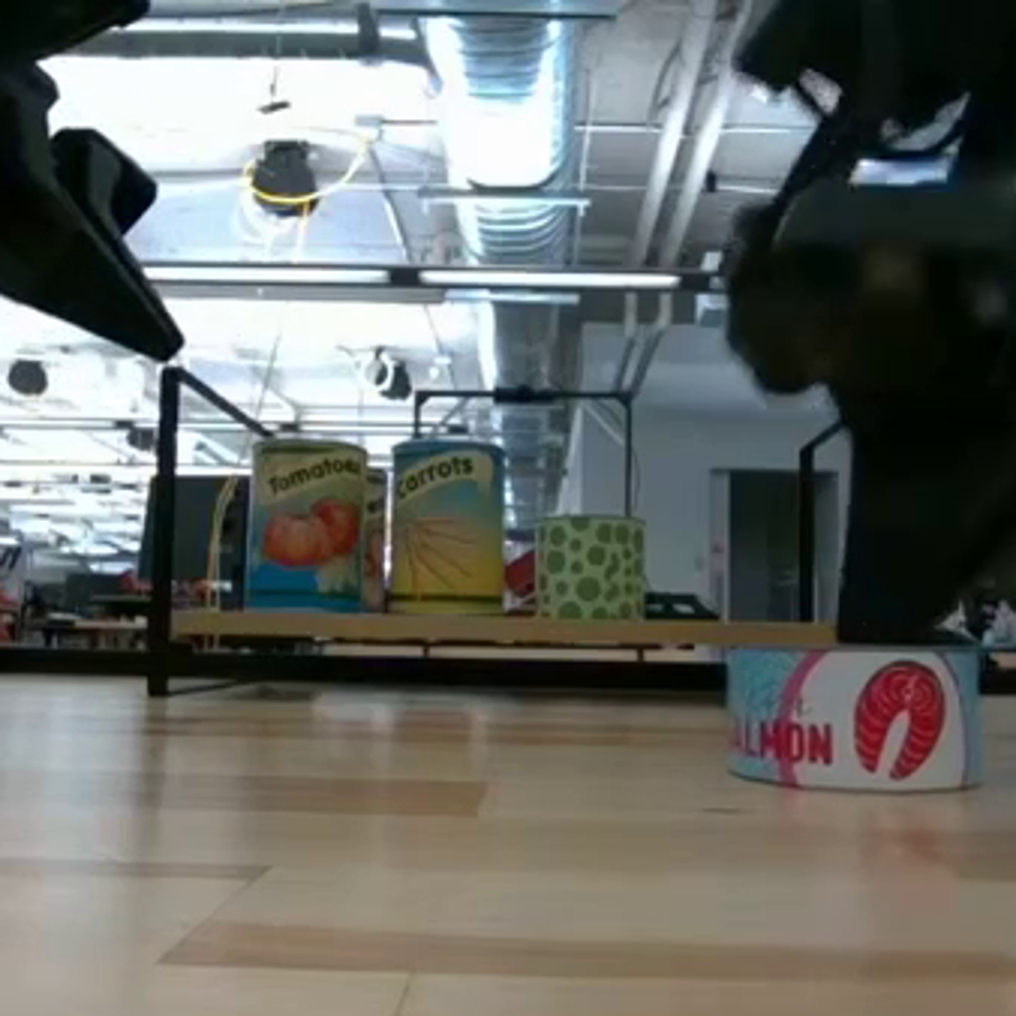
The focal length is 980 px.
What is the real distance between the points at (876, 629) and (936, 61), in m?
0.165
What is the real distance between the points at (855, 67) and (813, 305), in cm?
6.9
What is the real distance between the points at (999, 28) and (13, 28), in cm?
29.3
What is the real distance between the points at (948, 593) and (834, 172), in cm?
12.5
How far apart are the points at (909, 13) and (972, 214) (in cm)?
10.7
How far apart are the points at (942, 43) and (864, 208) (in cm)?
9.8
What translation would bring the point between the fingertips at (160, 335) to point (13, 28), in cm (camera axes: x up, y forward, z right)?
9.4, 0.0, -4.5
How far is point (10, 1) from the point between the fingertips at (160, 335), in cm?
10.5
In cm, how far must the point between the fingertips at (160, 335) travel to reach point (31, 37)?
10.6
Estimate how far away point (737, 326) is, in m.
0.319
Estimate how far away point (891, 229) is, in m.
0.220
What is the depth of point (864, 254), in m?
0.262
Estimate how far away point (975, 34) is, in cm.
27.7
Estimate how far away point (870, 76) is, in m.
0.293
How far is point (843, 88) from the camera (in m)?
0.305
